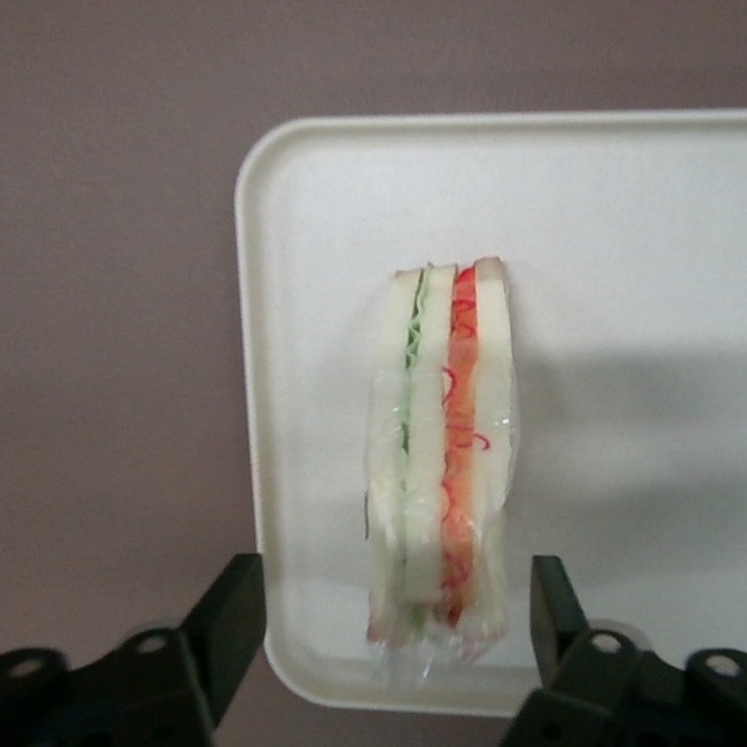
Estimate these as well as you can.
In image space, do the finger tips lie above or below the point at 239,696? Above.
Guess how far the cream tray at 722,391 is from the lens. About 258 millimeters.
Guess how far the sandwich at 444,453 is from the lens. About 200 millimeters.
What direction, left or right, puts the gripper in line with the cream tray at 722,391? Right.
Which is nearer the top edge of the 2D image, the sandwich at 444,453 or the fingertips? The sandwich at 444,453.
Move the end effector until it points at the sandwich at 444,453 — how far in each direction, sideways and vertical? Right by 12 millimeters, then up by 22 millimeters.
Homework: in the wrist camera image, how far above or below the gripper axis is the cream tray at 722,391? Up by 32 millimeters.
